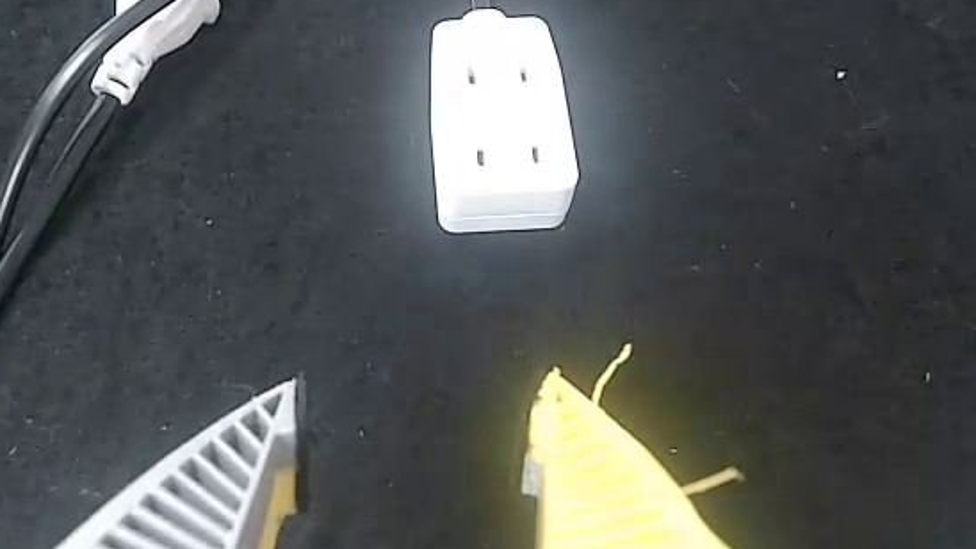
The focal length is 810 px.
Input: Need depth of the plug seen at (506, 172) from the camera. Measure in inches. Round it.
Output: 7 in
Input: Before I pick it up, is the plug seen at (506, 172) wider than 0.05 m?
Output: no
